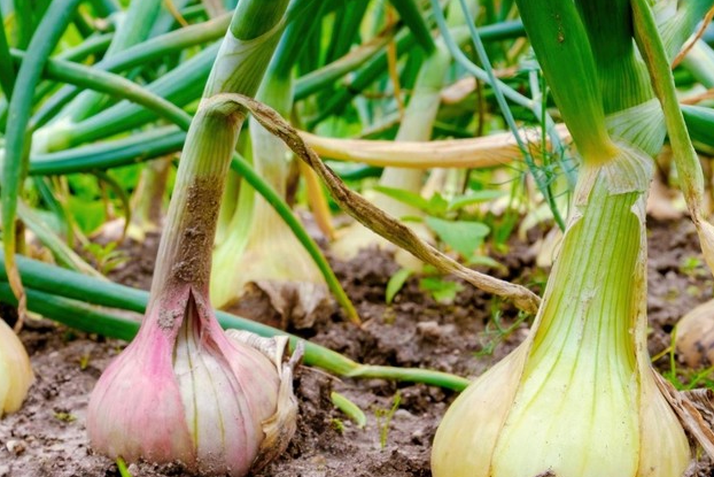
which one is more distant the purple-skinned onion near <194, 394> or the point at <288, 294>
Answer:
point at <288, 294>
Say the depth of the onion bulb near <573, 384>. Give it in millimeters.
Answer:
405
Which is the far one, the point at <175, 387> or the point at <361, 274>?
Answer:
point at <361, 274>
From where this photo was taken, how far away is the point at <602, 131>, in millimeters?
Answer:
411
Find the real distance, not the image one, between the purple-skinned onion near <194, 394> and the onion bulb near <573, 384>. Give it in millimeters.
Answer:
112
